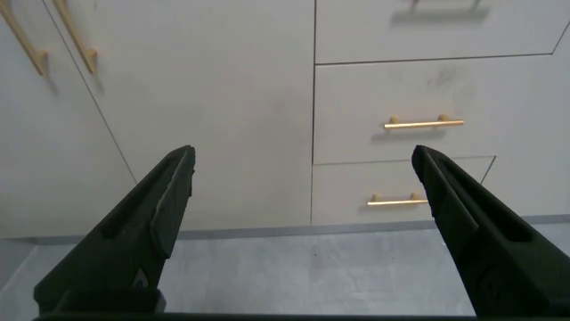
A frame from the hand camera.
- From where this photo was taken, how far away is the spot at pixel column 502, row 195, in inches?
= 27.2
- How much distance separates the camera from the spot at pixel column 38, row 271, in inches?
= 31.4
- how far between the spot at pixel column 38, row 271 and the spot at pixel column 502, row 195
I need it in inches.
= 47.9
